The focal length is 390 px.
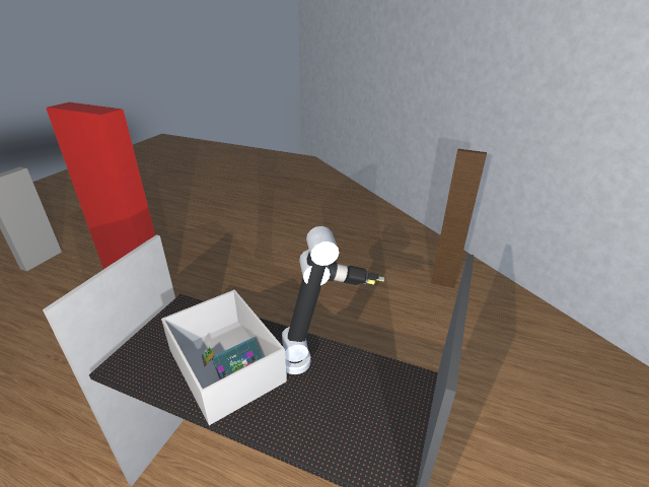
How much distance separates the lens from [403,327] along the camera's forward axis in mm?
2845

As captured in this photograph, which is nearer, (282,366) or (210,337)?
(282,366)

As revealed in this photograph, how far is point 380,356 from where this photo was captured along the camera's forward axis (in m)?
1.54

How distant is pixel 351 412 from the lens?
1328mm

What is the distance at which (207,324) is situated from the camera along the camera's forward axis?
5.240ft

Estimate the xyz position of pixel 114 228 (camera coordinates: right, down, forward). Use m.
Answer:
(-1.406, -0.098, 2.590)

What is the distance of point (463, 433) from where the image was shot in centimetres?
214.7

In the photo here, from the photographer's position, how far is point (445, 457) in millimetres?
2036

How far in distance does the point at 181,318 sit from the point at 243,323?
25.5 cm

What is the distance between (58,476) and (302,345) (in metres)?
1.57

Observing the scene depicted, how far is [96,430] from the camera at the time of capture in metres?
2.14

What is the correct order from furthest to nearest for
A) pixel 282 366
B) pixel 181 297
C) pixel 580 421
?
pixel 580 421 → pixel 181 297 → pixel 282 366

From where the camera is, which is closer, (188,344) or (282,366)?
(282,366)

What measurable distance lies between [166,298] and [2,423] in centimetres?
132.2

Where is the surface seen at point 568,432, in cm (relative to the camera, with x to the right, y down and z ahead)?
(136.0, 105.4, 216.0)

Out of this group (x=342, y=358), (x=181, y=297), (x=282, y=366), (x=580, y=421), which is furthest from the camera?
(x=580, y=421)

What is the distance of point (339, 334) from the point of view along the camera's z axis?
9.110 feet

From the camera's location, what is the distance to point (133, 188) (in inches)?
96.16

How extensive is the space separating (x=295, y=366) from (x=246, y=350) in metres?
0.20

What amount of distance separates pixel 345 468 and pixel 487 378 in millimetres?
1628

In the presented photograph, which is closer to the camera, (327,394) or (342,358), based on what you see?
(327,394)

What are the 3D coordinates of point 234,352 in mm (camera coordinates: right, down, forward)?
(-336, 408, 1450)

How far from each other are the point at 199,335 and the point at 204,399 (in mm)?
424
